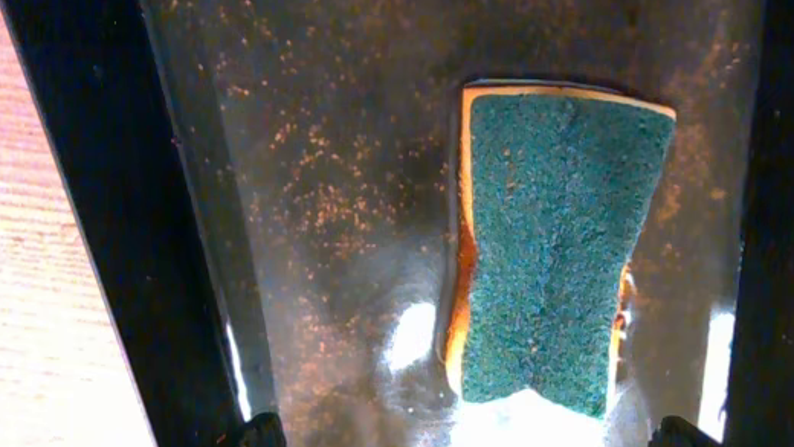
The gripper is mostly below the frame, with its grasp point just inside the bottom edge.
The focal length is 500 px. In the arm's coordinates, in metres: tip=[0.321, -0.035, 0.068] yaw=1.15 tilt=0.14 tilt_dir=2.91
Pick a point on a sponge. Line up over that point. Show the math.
Sponge: pixel (564, 144)
Where the gripper would land: (470, 338)
Gap right in the picture ≈ 0.021 m
Gap up in the picture ≈ 0.052 m
Picture right, in the arm's axes = (cos(yaw), sin(yaw)) = (cos(1.15), sin(1.15)) = (0.408, 0.913)
Picture up, in the arm's axes = (-sin(yaw), cos(yaw)) = (-0.913, 0.408)
Move = gap right × picture right + gap up × picture up = 0.021 × (0.408, 0.913) + 0.052 × (-0.913, 0.408) = (-0.039, 0.040) m
Goal = tip + move = (0.321, -0.035) + (-0.039, 0.040) = (0.282, 0.005) m
Distance to move = √((-0.039)² + 0.040²) = 0.056 m
Lined up before the move (within 0.02 m)? 0.056 ≥ 0.02, so no
